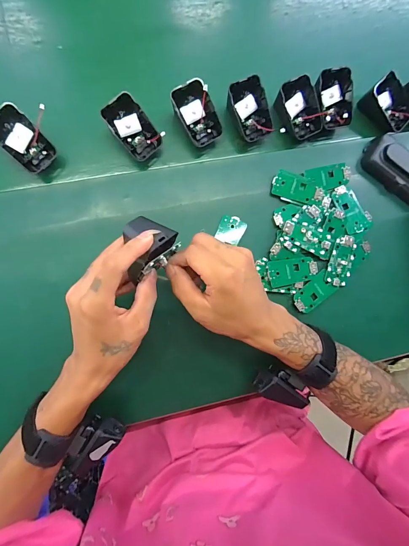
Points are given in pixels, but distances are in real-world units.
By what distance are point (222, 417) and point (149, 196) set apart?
313 millimetres

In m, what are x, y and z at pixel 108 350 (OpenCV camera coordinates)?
(-0.086, 0.069, 0.269)

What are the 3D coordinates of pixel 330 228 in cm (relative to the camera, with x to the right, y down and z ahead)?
(16.2, -5.7, 38.6)

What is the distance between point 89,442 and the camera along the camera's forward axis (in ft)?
1.013

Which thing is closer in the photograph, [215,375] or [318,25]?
[215,375]

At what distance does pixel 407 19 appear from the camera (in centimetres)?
43.2

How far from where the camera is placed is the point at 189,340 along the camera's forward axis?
374mm

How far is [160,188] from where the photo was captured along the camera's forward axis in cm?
36.9

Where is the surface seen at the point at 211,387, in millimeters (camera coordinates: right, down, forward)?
(8, 144, 379)

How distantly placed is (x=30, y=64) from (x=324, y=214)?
45.0cm

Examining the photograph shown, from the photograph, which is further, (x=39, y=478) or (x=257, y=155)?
(x=257, y=155)

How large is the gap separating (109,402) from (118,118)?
32.9 centimetres

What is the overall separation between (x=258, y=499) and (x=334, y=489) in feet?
0.279

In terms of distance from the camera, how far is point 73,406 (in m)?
0.280

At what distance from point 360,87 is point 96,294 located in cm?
44.0

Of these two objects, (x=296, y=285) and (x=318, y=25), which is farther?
(x=318, y=25)

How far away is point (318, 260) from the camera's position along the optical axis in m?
0.384

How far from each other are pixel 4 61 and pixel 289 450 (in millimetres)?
649

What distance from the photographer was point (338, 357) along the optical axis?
1.085 ft

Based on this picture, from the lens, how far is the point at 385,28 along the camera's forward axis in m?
0.426

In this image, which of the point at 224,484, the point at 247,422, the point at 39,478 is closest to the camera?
the point at 39,478

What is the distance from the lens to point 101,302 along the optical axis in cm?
24.5

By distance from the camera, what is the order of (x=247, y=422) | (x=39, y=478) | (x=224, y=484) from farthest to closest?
(x=247, y=422) → (x=224, y=484) → (x=39, y=478)
